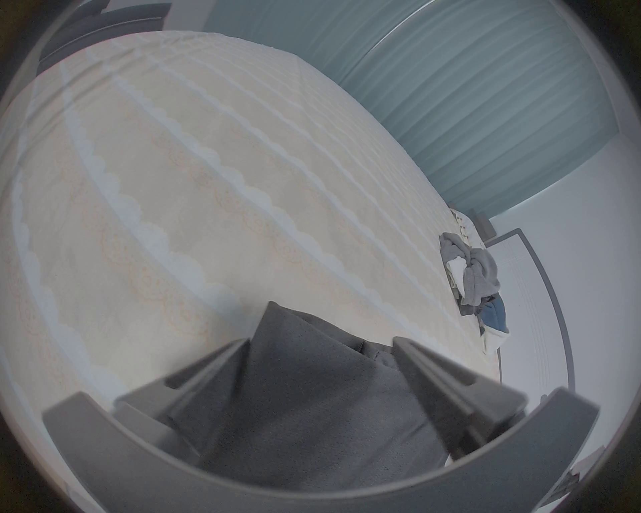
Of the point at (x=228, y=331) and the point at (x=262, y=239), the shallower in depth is the point at (x=228, y=331).
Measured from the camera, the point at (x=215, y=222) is 4 inches away.
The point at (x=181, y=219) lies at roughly 4 inches from the camera.
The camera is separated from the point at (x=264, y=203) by 5 inches.
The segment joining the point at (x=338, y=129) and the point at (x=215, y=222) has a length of 14 inches.
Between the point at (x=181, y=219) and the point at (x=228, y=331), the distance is 3 inches.
